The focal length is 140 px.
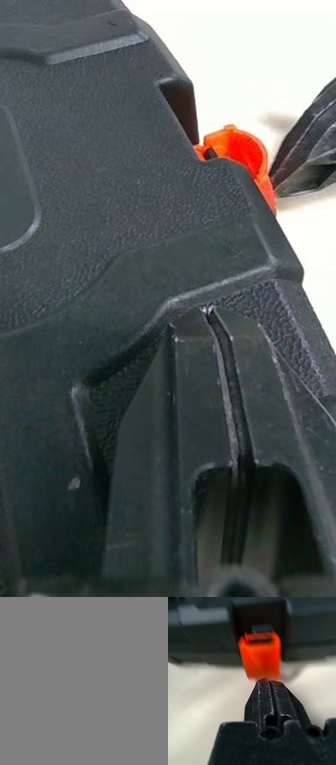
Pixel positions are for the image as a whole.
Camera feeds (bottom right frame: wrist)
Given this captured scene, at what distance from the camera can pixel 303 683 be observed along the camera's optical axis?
11.7 centimetres

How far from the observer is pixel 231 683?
0.409 feet

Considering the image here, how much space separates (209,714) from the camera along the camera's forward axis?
11.7 centimetres

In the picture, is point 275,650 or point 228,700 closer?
point 275,650

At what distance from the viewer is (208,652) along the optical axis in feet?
0.396

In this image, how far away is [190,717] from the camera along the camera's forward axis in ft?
0.390

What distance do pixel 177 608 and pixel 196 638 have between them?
2.3 centimetres

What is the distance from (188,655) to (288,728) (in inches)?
4.36

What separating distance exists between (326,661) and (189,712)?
131 millimetres

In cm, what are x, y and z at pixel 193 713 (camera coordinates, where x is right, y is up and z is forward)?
(-4.9, -2.8, 12.0)

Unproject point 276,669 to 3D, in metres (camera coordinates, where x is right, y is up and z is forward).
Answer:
(0.019, 0.009, 0.108)

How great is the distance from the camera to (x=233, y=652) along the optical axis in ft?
0.372

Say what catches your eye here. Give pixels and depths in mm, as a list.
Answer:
- latch [260, 658]: 97 mm

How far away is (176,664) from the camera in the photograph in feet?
0.490

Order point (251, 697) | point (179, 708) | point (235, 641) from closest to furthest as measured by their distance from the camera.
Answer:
point (251, 697) < point (235, 641) < point (179, 708)

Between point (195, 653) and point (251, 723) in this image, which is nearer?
point (251, 723)

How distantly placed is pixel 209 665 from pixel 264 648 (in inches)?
2.85

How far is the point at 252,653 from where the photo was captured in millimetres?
95
